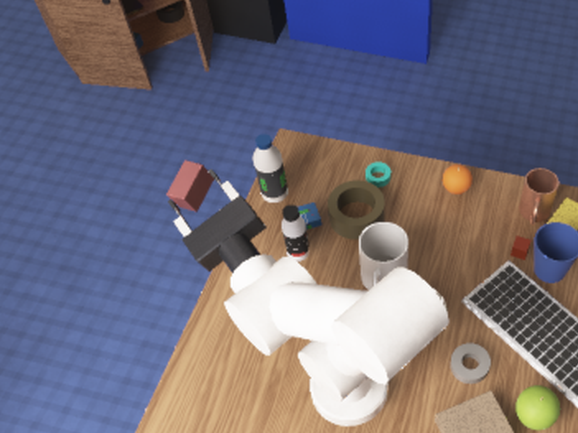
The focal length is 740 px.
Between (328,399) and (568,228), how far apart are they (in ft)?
1.776

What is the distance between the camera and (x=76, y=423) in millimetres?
2135

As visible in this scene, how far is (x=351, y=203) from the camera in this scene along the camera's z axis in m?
1.527

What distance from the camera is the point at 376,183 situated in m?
1.534

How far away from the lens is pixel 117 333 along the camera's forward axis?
7.509 feet

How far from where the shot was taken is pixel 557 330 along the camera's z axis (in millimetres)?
1279

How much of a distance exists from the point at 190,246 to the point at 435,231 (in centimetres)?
51.5

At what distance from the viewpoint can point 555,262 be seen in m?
1.278

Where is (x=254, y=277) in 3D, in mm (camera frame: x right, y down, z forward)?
(-49, 90, 1112)

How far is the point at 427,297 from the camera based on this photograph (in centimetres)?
89.7

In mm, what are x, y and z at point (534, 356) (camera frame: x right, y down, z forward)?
(432, 249, 1256)

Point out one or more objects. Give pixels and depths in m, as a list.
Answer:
- bottle [295,232]: 1.383 m
- mug [382,249]: 1.418 m

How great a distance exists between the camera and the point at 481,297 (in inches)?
52.77

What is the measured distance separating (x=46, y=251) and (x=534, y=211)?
5.461 ft

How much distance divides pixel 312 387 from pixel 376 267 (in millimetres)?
237
